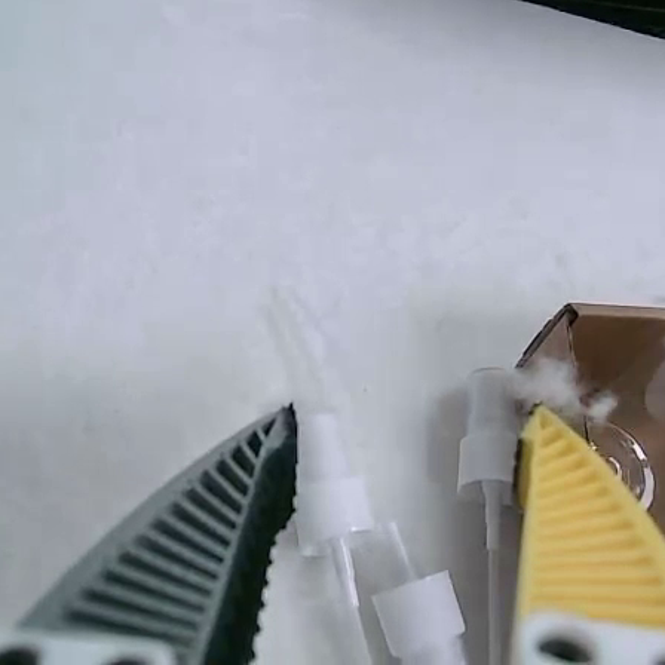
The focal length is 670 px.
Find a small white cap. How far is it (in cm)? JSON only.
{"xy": [420, 616], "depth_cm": 17.7}
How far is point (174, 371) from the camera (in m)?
0.219
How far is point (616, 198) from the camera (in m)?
0.297
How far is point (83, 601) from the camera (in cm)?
8.0
